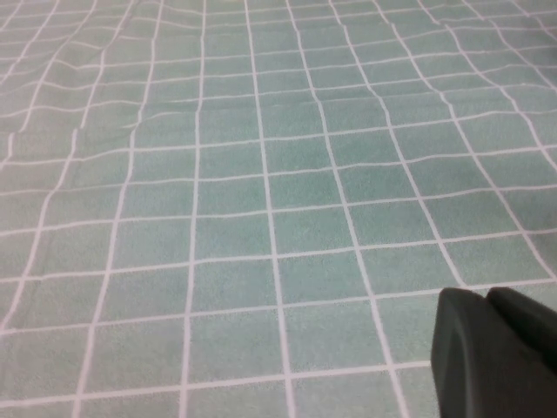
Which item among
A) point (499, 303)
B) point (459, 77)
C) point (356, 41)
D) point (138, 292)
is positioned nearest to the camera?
point (499, 303)

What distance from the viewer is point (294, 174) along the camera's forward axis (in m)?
0.358

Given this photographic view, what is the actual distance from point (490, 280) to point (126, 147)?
26.8 centimetres

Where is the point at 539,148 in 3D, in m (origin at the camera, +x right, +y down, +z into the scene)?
(0.180, -0.046, 0.362)

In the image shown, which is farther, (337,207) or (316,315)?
(337,207)

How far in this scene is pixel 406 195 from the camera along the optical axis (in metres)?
0.334

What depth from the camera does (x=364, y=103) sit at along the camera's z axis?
42.2cm

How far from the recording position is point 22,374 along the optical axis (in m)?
0.254

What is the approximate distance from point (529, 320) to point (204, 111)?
366 millimetres

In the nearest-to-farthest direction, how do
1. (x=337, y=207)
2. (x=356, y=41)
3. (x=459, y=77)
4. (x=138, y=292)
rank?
(x=138, y=292) < (x=337, y=207) < (x=459, y=77) < (x=356, y=41)

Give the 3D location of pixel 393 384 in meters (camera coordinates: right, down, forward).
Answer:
(0.053, 0.076, 0.237)

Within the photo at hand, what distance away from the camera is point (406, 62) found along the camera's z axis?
1.546 ft

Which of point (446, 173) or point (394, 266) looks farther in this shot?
point (446, 173)

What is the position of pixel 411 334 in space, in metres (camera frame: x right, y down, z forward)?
(0.066, 0.058, 0.256)

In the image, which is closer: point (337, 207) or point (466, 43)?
point (337, 207)

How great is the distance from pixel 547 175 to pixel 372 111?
0.439 feet

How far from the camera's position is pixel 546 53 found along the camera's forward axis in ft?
1.531

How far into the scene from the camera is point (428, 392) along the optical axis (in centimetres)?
23.3

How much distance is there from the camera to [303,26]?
0.548 m

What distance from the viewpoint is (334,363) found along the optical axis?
247 millimetres

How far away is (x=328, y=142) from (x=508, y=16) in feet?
0.932

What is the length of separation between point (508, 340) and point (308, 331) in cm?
18.0

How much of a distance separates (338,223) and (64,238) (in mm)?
168
